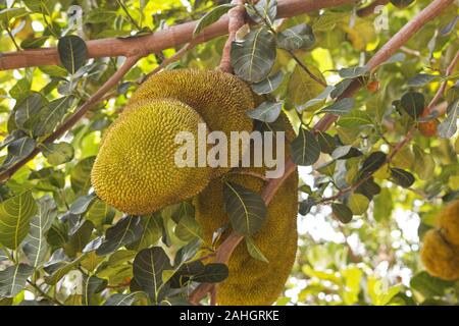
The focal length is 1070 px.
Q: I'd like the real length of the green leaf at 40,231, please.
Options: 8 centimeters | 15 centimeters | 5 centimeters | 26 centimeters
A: 15 centimeters
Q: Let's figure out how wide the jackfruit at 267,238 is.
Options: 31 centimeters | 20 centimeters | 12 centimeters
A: 20 centimeters
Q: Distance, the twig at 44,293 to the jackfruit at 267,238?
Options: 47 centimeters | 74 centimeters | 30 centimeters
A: 47 centimeters
